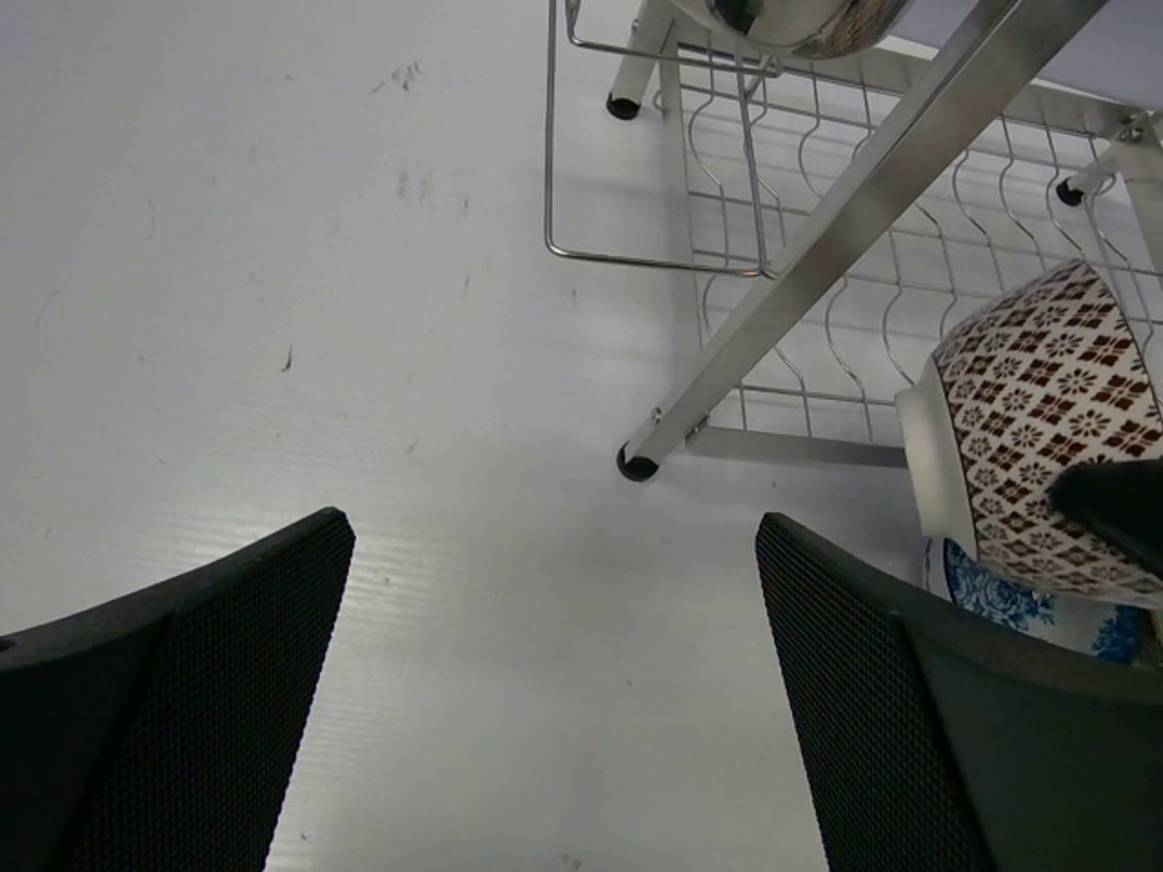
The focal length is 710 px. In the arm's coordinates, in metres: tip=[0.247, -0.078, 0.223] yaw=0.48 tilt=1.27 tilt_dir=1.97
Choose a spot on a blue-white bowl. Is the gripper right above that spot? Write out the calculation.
Blue-white bowl: pixel (1103, 631)
Going straight down, the gripper lands at: (457, 638)
Offset right in the image: about 0.335 m
Offset up in the image: about 0.009 m
Image right, in the arm's axes = (cos(yaw), sin(yaw)) = (cos(0.48), sin(0.48)) = (0.887, 0.462)
Image up, in the arm's axes = (-sin(yaw), cos(yaw)) = (-0.462, 0.887)
Move = offset right * image right + offset up * image up = 0.335 * (0.887, 0.462) + 0.009 * (-0.462, 0.887) = (0.293, 0.163) m
New position = tip + move = (0.247, -0.078) + (0.293, 0.163) = (0.540, 0.085) m
Distance to move = sqrt(0.293^2 + 0.163^2) = 0.335 m
Lined up (within 0.02 m)? 0.335 >= 0.02, so no
